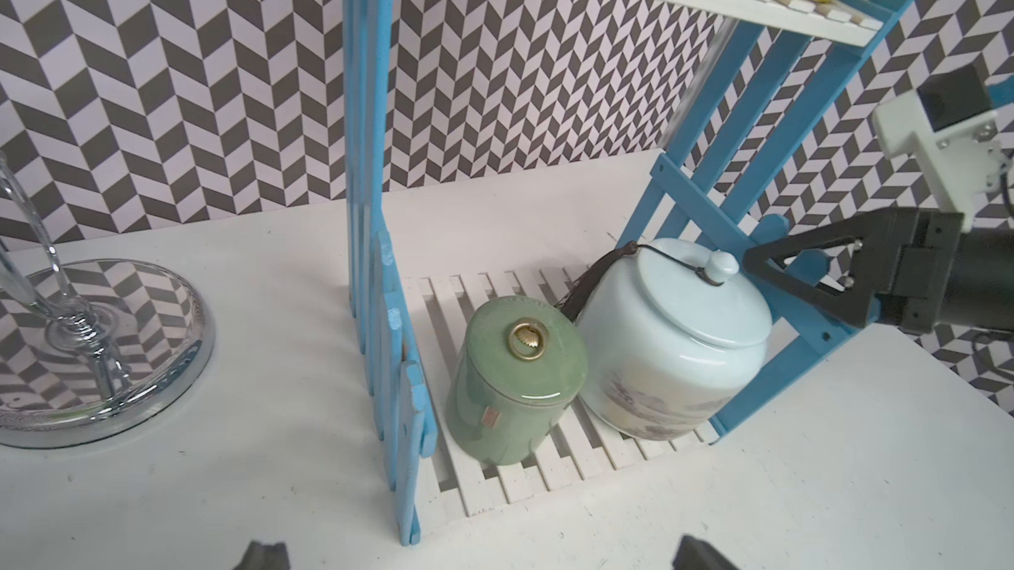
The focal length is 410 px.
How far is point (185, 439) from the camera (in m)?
0.282
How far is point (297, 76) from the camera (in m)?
0.378
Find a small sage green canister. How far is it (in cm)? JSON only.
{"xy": [522, 359], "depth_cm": 26.1}
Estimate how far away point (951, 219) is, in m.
0.235
